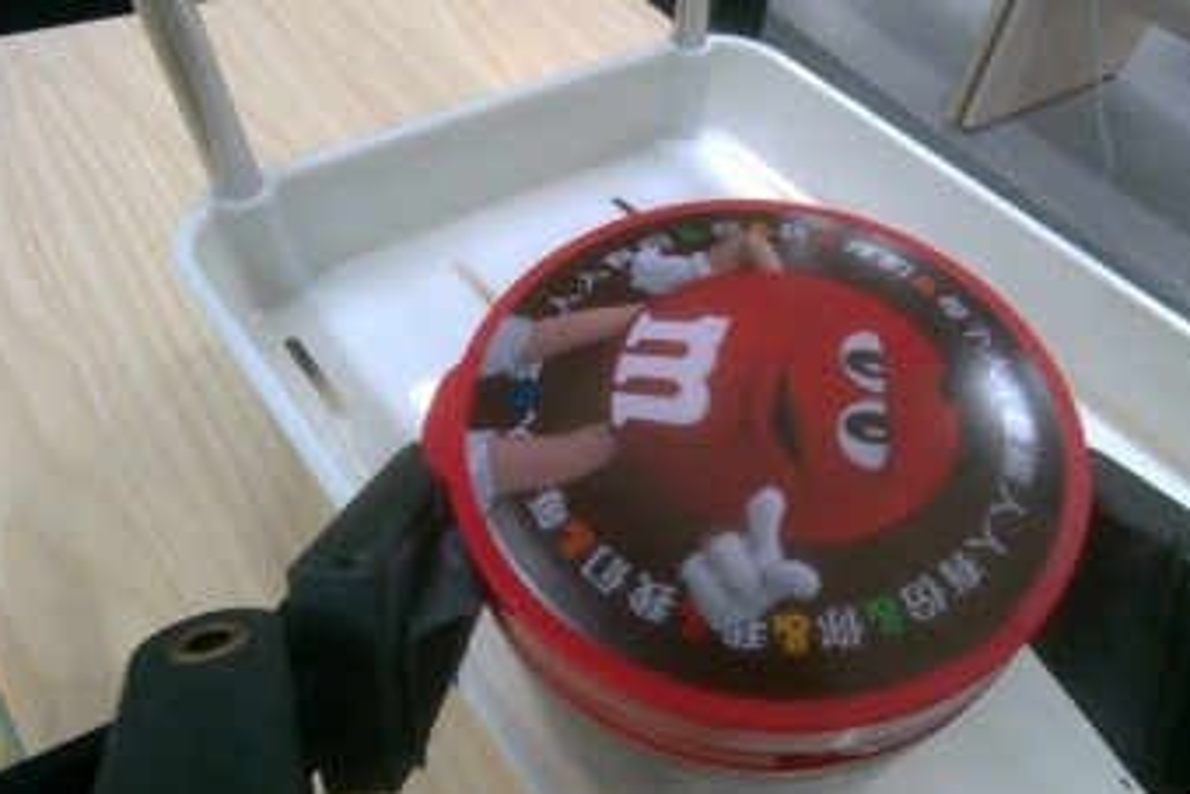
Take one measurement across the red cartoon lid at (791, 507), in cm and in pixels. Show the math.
Real span ≈ 6.5 cm
Edges: (544, 260), (974, 690)
Span in pixels = √((974 - 544)² + (690 - 260)²) = 608 px
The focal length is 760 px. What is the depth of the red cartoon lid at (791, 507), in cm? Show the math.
Distance = focal length · real span / span in pixels = 760 · 6.5 / 608 = 8.1 cm
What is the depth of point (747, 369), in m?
0.083
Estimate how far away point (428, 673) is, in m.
0.075
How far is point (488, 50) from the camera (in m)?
0.393
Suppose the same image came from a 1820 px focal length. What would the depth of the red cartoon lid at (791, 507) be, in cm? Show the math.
Distance = focal length · real span / span in pixels = 1820 · 6.5 / 608 = 19.5 cm
